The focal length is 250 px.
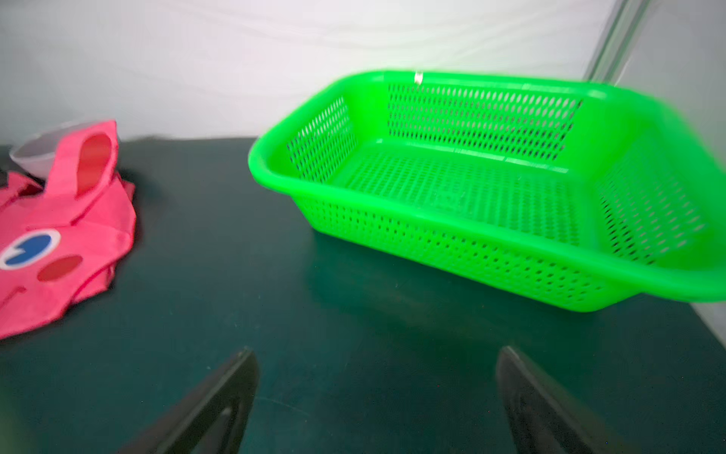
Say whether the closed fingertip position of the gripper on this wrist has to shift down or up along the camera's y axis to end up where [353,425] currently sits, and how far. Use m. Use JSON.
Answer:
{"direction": "down", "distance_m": 0.083}

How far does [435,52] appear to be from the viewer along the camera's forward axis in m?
0.395

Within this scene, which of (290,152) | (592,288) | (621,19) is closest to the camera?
(592,288)

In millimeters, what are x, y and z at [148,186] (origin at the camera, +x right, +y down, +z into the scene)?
(-340, -54, 395)

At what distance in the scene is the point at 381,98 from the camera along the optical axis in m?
0.389

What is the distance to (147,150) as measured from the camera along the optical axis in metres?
0.473

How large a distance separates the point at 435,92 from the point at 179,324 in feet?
1.287

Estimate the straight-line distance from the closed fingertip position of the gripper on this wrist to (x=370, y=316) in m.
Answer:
0.143

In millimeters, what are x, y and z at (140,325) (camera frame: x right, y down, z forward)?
(-212, 89, 239)

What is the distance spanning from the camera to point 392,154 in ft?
1.316

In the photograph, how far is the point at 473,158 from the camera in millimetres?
378

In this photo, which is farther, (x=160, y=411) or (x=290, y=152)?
(x=290, y=152)

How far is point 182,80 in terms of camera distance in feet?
1.503

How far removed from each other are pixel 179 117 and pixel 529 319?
2.129ft

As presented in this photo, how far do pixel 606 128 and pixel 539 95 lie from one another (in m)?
0.079

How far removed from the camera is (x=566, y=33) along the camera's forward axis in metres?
0.360

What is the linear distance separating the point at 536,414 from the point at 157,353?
0.277 metres

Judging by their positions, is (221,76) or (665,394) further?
(221,76)

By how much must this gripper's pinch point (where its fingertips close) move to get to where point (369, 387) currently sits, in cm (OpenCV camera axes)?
(-0.2, 6.7, 10.2)

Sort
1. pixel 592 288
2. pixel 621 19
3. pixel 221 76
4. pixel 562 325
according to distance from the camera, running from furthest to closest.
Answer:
pixel 221 76 → pixel 621 19 → pixel 562 325 → pixel 592 288

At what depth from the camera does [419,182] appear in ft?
1.148

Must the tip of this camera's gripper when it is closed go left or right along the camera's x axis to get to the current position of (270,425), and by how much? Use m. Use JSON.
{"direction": "left", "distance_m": 0.074}

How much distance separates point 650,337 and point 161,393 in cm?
40.0

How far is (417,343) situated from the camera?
8.53 inches

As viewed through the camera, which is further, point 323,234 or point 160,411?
point 323,234

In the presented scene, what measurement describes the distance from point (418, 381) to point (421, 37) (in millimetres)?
423

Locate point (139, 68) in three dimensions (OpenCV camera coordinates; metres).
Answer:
(-0.405, -0.258, 0.453)
